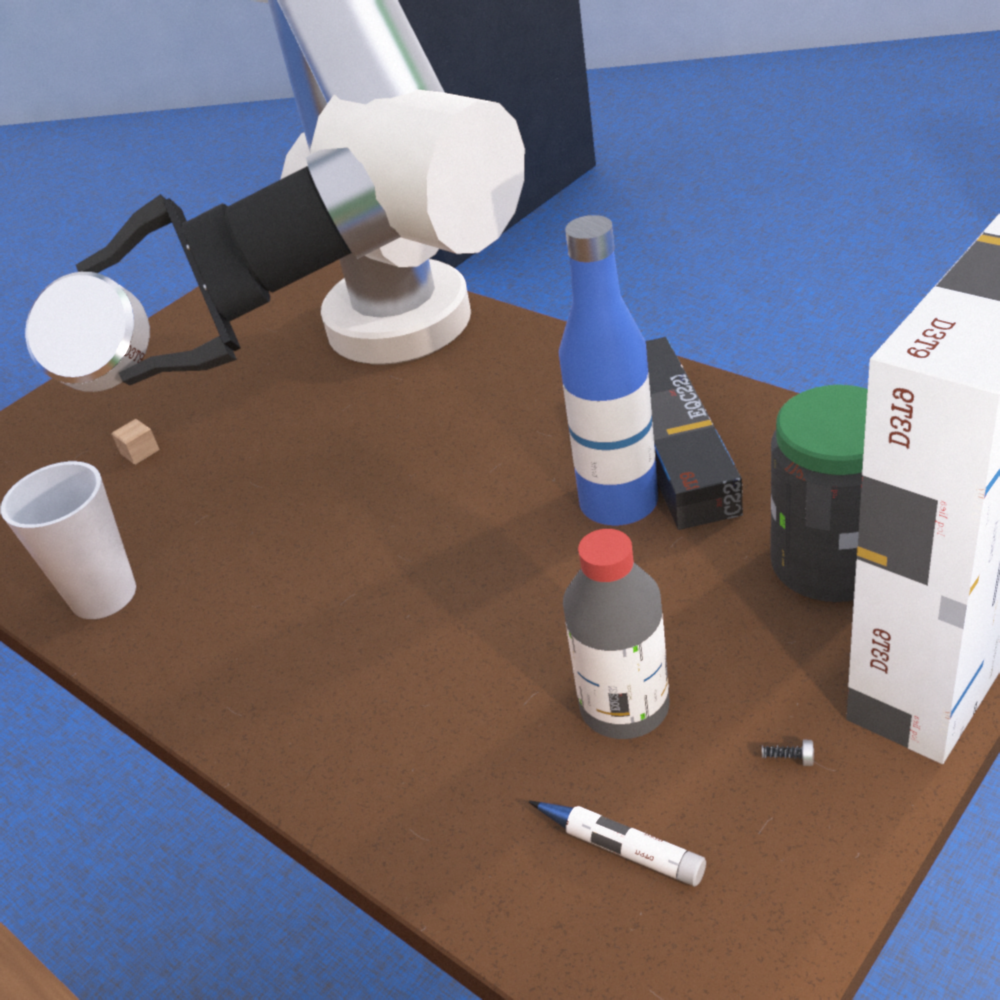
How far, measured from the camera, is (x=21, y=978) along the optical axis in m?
0.416

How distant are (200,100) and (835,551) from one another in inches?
131.31

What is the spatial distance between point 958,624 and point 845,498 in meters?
0.134

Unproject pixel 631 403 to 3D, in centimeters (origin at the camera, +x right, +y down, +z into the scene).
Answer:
(9.0, -6.6, 81.7)

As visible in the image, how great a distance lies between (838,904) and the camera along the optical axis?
2.082ft

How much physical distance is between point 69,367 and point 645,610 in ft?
1.538

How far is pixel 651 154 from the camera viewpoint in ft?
9.660

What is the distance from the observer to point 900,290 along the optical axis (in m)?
2.334

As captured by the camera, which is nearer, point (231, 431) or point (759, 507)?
point (759, 507)

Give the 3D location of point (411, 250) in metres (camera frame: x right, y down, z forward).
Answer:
(-0.077, -0.218, 1.038)

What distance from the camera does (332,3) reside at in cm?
85.5

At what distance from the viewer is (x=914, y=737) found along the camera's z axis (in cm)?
69.1

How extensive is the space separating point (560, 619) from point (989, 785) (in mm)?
913

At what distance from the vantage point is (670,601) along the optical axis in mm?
819

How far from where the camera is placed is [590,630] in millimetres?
679

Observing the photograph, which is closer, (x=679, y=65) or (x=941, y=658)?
(x=941, y=658)

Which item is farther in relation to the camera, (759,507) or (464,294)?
(464,294)
